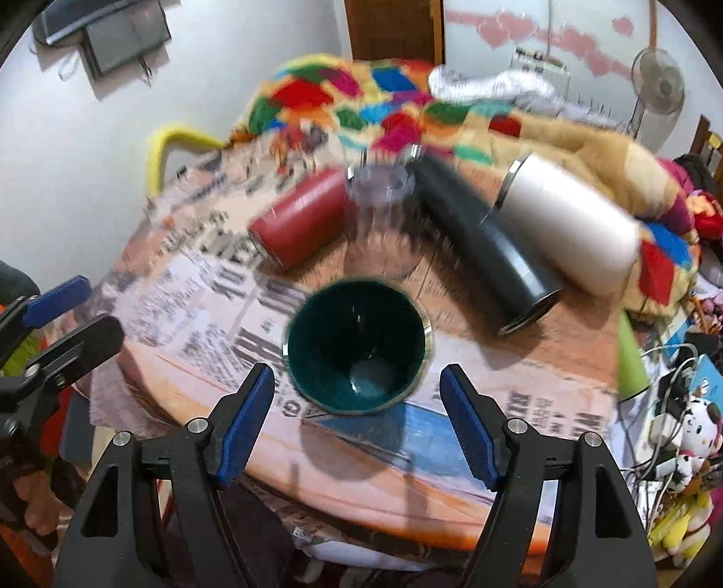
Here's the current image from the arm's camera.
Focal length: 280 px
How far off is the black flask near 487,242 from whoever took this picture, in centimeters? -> 19.3 cm.
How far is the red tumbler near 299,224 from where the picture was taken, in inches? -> 9.5 in.
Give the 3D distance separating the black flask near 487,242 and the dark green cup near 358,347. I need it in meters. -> 0.123 m.
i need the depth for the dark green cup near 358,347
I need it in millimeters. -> 203 mm.
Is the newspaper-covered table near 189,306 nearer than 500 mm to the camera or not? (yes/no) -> Yes.
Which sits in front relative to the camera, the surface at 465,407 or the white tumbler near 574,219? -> The surface at 465,407.
